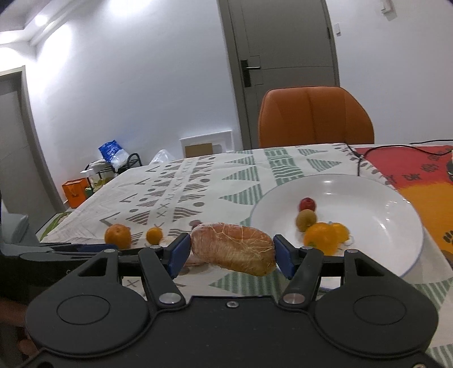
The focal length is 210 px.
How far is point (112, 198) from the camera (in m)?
0.443
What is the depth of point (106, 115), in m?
1.720
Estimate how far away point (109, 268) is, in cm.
6.8
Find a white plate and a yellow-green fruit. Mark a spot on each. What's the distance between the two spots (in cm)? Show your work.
White plate: at (384, 225), depth ≈ 20.8 cm
Yellow-green fruit: at (305, 219), depth ≈ 23.6 cm
Difference in the image plane ≈ 10.2 cm
Depth difference = 23.6 - 20.8 = 2.8 cm
Total distance = sqrt(difference in the image plane^2 + depth difference^2) = sqrt(10.2^2 + 2.8^2) = 10.6 cm
